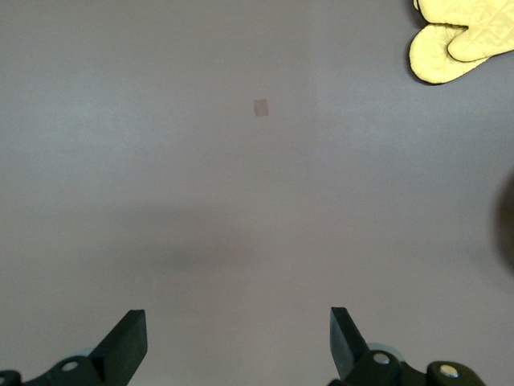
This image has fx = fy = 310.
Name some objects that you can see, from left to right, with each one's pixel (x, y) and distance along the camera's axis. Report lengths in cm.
small brown square: [260, 106], 56.9 cm
yellow oven mitt: [430, 59], 52.1 cm

